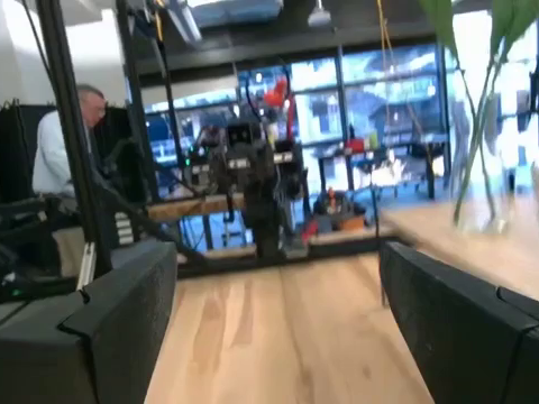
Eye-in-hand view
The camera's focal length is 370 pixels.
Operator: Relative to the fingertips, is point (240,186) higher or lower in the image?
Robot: Higher.
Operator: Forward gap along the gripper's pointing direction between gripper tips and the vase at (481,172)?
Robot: 268 millimetres.
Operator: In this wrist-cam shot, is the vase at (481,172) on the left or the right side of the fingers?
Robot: Right.
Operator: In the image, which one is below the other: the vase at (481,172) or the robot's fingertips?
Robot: The robot's fingertips.
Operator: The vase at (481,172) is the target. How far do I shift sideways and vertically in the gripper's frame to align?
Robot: 228 millimetres right and 50 millimetres down.
